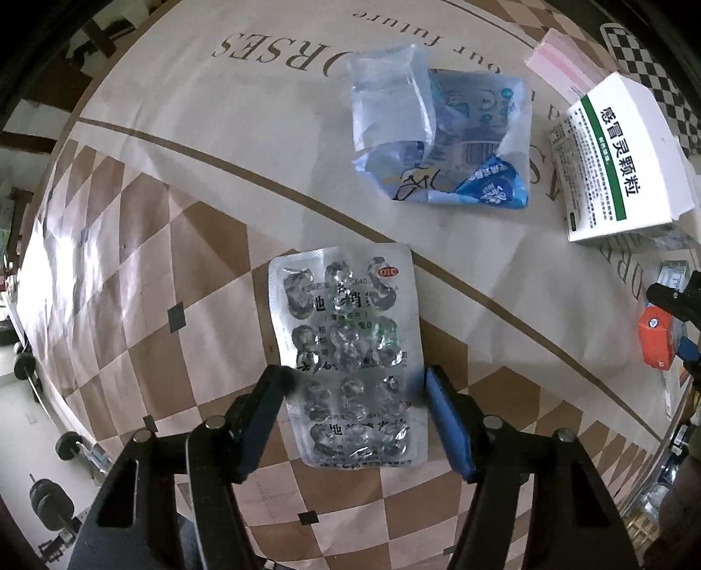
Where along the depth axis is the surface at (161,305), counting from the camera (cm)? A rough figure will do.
22
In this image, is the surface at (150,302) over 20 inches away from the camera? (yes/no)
No
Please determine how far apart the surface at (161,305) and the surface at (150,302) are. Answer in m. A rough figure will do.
0.02
